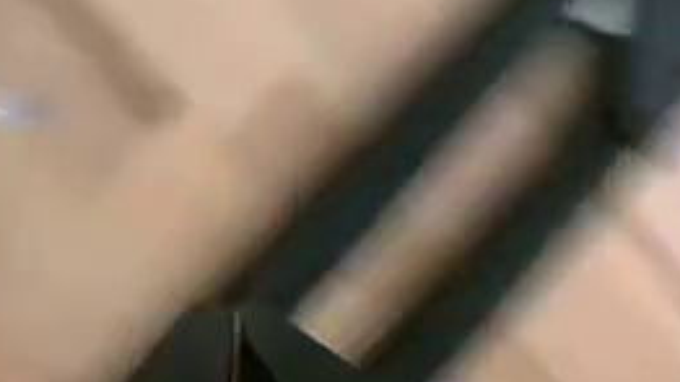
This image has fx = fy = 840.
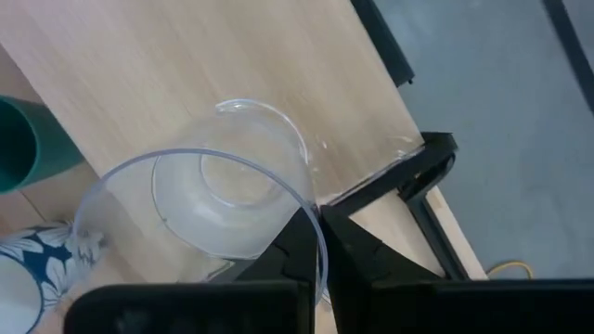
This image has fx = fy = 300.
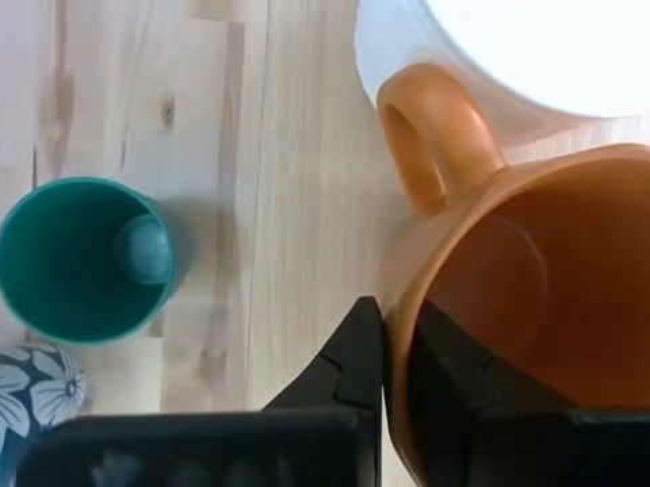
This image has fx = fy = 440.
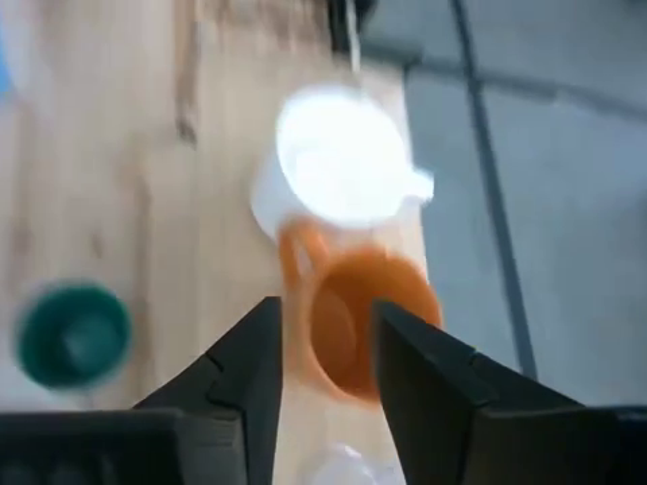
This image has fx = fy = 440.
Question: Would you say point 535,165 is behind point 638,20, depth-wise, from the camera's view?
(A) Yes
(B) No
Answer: (B)

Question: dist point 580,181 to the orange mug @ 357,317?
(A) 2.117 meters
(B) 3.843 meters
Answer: (A)

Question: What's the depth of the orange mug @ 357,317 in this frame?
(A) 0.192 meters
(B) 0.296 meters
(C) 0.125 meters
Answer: (B)

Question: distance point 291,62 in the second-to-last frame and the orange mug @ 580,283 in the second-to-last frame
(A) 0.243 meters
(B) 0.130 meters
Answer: (B)

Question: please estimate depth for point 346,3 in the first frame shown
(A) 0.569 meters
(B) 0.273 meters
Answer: (B)

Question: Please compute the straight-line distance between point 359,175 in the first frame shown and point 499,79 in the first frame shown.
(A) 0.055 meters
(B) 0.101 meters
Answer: (A)

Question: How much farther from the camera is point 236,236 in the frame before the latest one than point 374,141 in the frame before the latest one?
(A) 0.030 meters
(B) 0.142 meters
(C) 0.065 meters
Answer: (B)

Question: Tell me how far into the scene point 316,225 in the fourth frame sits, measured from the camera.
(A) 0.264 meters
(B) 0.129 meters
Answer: (A)

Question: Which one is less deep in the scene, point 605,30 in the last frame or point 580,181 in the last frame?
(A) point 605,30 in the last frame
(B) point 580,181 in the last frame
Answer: (B)

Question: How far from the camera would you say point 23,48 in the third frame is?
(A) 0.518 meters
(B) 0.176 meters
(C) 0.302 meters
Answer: (C)

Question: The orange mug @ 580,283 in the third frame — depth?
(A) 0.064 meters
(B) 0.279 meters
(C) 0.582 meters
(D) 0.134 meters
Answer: (D)

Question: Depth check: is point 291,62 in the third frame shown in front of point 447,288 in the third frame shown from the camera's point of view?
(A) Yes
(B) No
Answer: (B)

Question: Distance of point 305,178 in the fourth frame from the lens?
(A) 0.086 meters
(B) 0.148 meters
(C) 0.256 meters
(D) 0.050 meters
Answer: (C)

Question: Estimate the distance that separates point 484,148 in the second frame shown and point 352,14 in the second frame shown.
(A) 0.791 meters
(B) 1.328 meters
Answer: (B)

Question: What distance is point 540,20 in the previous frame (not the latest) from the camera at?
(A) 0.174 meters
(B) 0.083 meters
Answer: (B)

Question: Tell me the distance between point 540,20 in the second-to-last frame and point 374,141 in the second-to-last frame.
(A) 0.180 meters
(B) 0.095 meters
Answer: (B)

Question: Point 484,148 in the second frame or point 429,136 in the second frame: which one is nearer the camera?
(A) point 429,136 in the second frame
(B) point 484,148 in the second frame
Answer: (A)

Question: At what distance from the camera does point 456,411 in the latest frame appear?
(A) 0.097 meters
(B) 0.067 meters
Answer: (B)

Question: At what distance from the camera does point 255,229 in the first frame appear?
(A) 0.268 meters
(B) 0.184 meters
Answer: (A)

